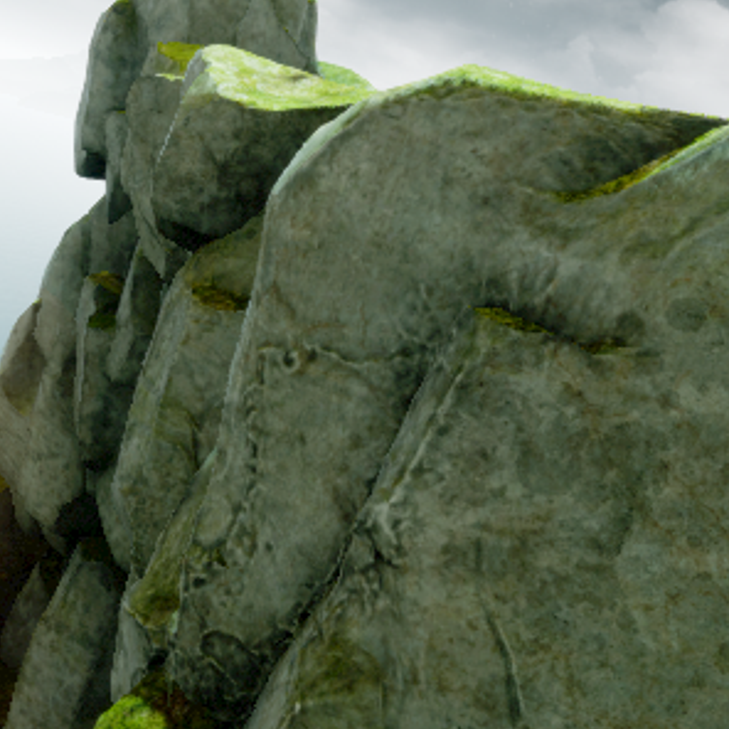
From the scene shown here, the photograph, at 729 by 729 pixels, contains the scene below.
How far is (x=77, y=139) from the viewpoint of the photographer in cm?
1590

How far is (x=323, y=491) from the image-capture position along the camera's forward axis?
14.3ft

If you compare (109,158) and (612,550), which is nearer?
(612,550)

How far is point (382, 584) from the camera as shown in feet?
12.6

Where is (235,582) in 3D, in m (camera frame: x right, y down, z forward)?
(-0.79, 1.30, 4.68)

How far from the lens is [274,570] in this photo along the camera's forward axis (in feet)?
14.9

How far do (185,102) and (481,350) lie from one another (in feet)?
19.4

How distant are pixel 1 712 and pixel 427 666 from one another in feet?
55.8

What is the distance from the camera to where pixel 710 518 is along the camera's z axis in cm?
321

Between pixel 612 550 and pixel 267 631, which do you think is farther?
pixel 267 631

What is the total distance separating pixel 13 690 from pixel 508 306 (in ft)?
58.3

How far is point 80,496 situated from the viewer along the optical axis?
1607cm

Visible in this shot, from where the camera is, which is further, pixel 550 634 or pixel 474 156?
pixel 474 156

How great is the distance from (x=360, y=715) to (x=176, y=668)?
5.59 feet

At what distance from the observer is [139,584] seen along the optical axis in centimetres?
549

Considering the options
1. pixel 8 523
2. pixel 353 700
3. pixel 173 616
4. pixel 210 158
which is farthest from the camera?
pixel 8 523

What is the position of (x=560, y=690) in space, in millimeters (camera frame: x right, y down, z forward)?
(794, 1349, 3354)

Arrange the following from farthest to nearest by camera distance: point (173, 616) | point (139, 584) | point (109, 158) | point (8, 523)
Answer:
point (8, 523)
point (109, 158)
point (139, 584)
point (173, 616)

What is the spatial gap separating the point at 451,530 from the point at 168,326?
17.7ft

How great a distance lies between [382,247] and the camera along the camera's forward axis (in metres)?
4.17

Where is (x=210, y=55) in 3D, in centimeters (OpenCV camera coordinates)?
(-182, -359, 900)

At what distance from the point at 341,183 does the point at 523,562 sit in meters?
2.14

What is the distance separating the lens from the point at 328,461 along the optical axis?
436cm
